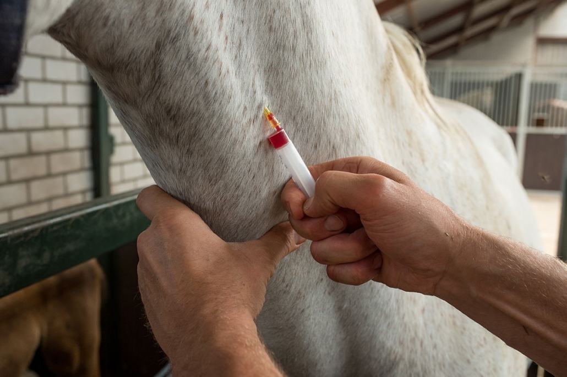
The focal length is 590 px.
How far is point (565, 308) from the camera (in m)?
1.224
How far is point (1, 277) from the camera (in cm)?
163.8
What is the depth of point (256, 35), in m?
1.117
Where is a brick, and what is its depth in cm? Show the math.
Location: (24, 117)
Opposite edges: (5, 117), (44, 117)
Apparent size = 44 - 5 = 39 px
Actual size: about 20.0 cm
Distance from the camera = focal length * actual size / apparent size = 590 * 20.0 / 39 = 302.6 cm
